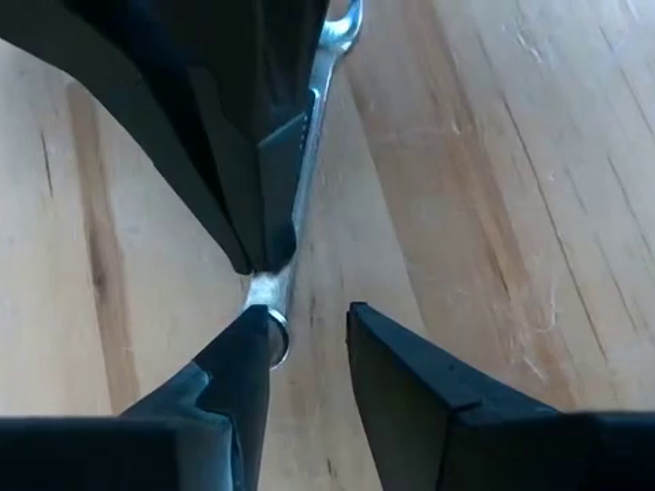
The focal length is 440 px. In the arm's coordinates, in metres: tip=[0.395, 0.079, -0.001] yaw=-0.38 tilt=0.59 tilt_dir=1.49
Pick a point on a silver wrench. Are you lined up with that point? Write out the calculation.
Silver wrench: pixel (322, 94)
Spot straight below the gripper: (314, 324)
Gap right in the image ≈ 0.004 m
Gap up in the image ≈ 0.064 m
Image right, in the arm's axes = (cos(yaw), sin(yaw)) = (cos(-0.38), sin(-0.38)) = (0.929, -0.371)
Image up, in the arm's axes = (-sin(yaw), cos(yaw)) = (0.371, 0.929)
Move = gap right * image right + gap up * image up = 0.004 * (0.929, -0.371) + 0.064 * (0.371, 0.929) = (0.027, 0.058) m
Goal = tip + move = (0.395, 0.079) + (0.027, 0.058) = (0.422, 0.137) m
Distance to move = sqrt(0.027^2 + 0.058^2) = 0.064 m
Lined up (within 0.02 m)? 0.064 >= 0.02, so no
